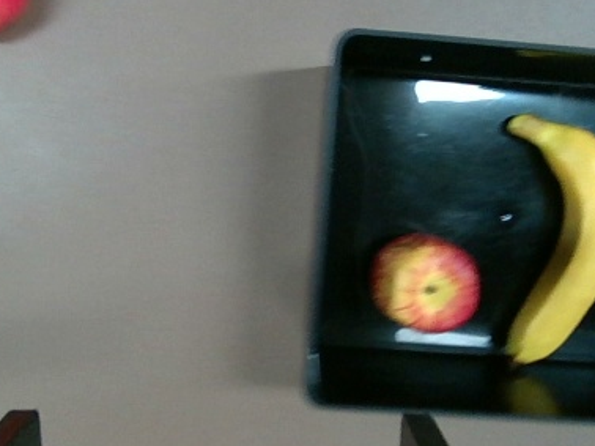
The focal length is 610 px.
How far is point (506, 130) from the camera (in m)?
0.475
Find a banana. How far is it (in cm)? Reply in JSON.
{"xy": [584, 164], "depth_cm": 44.5}
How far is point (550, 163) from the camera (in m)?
0.463
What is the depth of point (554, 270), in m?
0.472
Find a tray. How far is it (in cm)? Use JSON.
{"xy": [422, 159], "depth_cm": 47.7}
